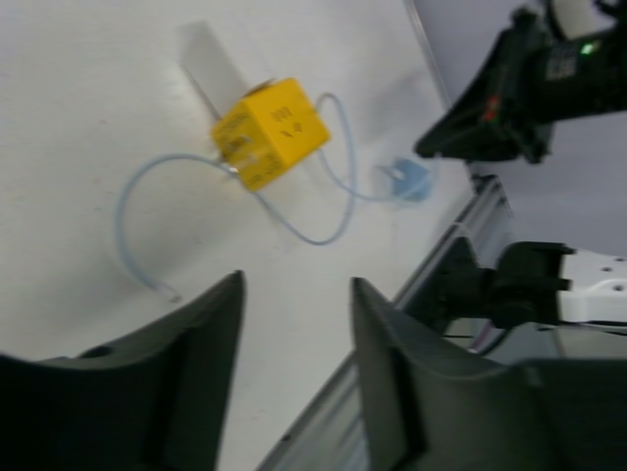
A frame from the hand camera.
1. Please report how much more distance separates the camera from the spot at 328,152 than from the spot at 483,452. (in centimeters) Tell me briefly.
It's 36.2 cm deeper.
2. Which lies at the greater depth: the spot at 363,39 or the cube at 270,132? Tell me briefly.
the spot at 363,39
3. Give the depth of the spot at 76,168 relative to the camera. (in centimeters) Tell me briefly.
About 24.5 cm.
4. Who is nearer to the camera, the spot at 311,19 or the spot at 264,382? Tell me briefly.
Looks like the spot at 264,382.
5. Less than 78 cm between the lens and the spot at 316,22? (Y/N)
Y
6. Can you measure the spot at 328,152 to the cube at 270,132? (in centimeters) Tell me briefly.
roughly 13.9 cm
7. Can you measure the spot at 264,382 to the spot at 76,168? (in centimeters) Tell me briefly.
The distance is about 21.4 cm.
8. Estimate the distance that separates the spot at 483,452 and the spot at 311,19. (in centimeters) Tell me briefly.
Roughly 45.1 cm in a straight line.
